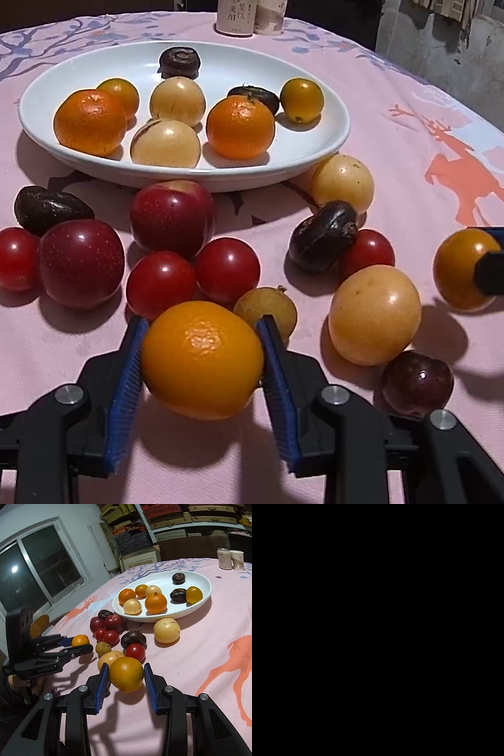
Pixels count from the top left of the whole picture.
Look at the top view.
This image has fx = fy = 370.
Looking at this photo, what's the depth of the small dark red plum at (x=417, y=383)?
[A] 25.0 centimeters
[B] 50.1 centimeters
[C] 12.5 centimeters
[C] 12.5 centimeters
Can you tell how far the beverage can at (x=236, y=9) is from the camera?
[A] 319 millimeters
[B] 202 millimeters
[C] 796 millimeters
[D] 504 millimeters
[D] 504 millimeters
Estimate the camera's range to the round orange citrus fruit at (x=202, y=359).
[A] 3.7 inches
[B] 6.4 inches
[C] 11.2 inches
[A] 3.7 inches
